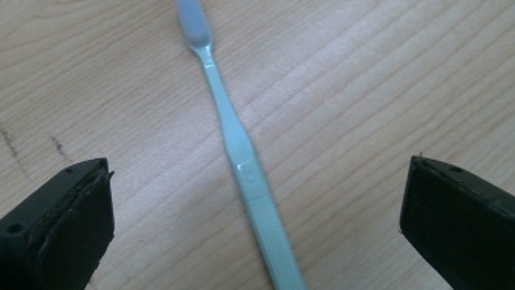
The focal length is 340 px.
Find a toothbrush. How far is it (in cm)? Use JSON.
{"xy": [233, 134], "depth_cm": 15.3}
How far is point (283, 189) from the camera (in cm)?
15.1
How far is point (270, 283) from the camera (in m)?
0.148
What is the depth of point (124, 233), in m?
0.155
